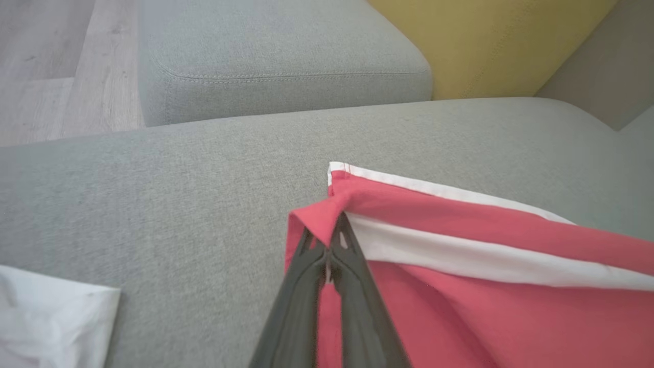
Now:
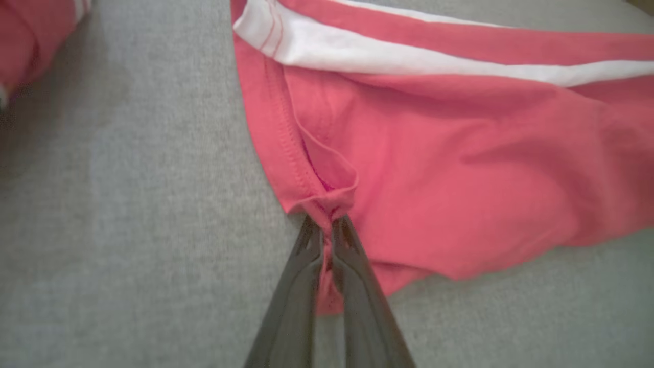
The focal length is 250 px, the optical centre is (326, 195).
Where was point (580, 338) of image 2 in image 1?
out of view
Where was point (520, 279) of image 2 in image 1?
out of view
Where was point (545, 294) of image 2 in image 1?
out of view
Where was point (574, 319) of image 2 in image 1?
out of view
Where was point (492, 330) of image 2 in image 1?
out of view
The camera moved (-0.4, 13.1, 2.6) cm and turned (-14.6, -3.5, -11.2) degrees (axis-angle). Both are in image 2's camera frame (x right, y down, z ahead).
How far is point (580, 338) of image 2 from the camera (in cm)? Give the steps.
In image 1: out of view, so can't triangulate
Estimated depth ≈ 12.4 cm
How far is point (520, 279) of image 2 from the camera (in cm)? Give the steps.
In image 1: out of view, so can't triangulate
Estimated depth ≈ 12.0 cm
